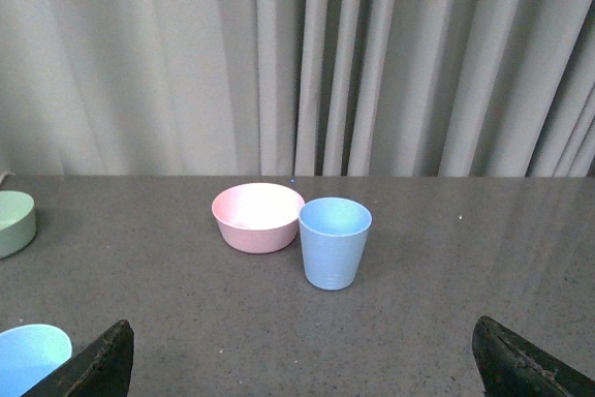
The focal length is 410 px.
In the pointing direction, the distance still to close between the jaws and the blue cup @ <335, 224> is 0.346 meters.
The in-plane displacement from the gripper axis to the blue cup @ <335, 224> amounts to 0.069 meters right and 0.157 meters down.
